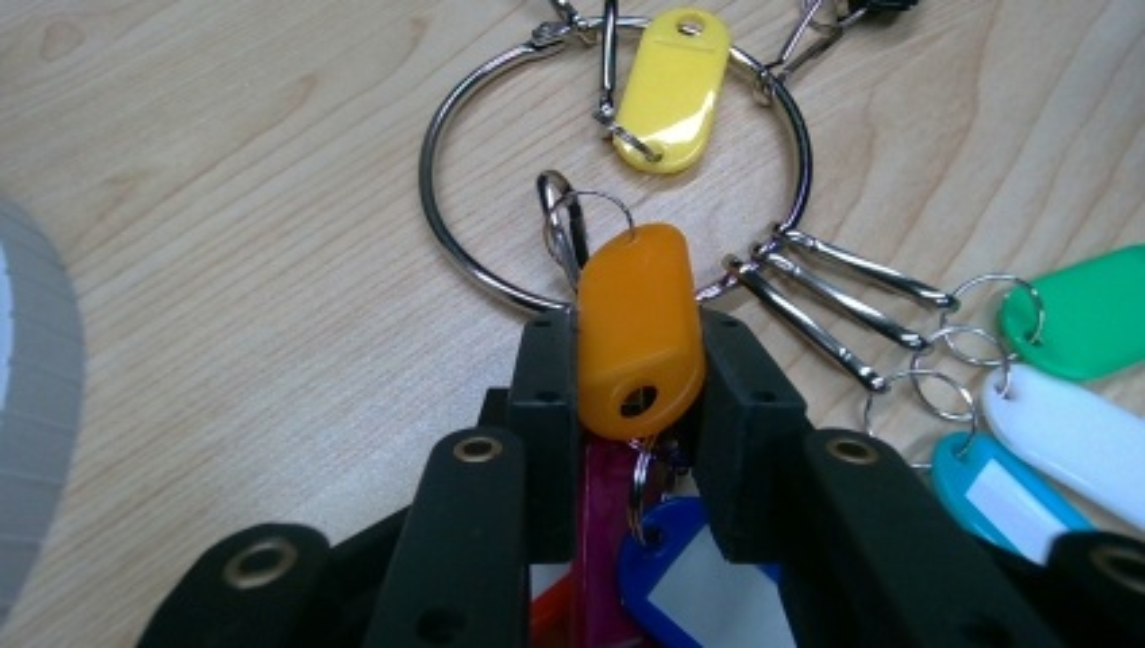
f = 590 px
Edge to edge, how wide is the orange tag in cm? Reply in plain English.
About 1.8cm across.

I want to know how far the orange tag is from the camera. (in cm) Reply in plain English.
Somewhere near 8.4cm.

